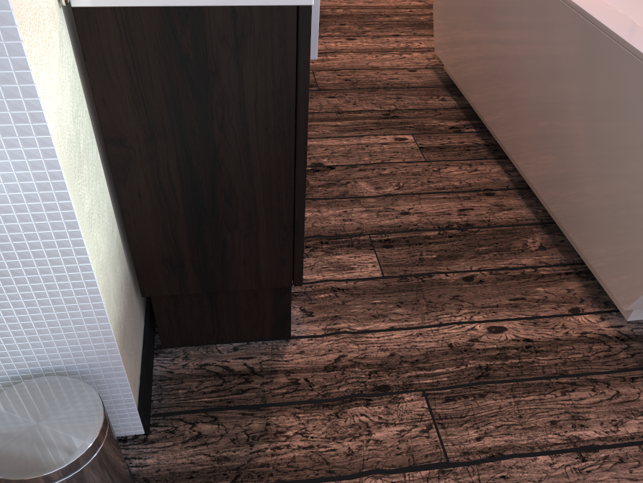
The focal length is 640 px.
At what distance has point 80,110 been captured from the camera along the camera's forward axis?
3.39 feet

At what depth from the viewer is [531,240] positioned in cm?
199

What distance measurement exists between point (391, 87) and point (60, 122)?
6.94 ft

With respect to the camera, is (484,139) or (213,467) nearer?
(213,467)

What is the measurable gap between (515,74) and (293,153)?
3.84ft

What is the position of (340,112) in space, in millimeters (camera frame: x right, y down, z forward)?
(80, -526, 2629)

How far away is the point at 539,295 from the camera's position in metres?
1.80

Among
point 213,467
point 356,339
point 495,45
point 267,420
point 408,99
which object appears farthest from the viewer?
point 408,99

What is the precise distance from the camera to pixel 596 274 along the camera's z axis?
71.6 inches

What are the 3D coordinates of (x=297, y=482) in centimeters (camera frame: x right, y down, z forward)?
(-5, 51, 133)

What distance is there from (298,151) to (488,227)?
102 centimetres

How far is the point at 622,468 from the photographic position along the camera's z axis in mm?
1381

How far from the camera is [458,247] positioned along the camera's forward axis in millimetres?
1950

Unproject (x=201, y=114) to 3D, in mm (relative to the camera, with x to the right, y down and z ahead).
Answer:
(-211, -223, 1128)

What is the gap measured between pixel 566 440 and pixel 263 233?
0.83 meters

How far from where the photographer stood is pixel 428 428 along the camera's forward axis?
144cm

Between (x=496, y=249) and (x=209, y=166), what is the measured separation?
3.50ft

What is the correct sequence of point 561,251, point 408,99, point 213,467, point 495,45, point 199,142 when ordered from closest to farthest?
point 199,142
point 213,467
point 561,251
point 495,45
point 408,99

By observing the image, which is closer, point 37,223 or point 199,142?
point 37,223

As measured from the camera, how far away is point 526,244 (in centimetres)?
198

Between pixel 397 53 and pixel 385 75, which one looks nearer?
pixel 385 75

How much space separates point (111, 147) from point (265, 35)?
0.34m

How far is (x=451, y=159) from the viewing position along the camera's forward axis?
2365mm
